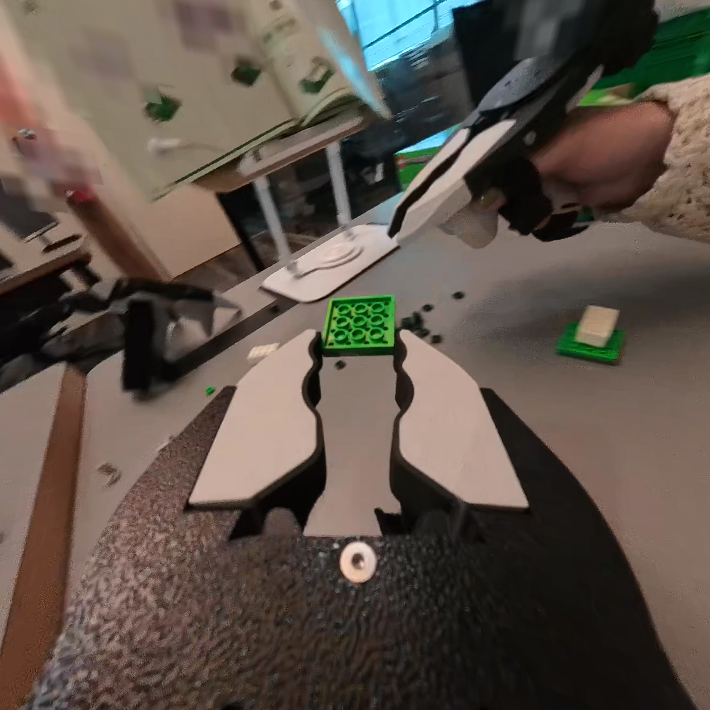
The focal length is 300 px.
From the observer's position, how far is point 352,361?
278mm

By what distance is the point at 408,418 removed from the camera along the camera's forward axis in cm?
8.2

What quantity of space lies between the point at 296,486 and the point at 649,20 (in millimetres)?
298

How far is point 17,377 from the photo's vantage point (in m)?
2.35

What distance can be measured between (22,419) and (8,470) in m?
0.09

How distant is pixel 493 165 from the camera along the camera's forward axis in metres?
0.17

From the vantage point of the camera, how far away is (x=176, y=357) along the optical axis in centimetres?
38.8

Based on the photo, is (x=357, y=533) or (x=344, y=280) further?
(x=344, y=280)

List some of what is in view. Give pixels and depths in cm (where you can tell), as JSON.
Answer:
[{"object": "bright green plate", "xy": [360, 325], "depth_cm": 13.4}, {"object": "small white brick", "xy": [263, 351]}, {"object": "grey table", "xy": [576, 422], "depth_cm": 17.5}]

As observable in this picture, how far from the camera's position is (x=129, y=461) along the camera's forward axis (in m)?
0.26

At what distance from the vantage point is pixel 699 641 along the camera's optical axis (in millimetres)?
105

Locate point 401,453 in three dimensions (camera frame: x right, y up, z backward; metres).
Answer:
(0.011, -0.024, -0.073)

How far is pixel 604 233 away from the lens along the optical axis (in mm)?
312

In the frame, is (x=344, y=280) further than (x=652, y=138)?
Yes

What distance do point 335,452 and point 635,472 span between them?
165 millimetres

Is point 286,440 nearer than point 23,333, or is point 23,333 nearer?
point 286,440

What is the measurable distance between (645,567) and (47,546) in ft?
1.11

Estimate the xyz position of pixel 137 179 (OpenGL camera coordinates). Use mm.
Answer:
(-197, 159, -269)
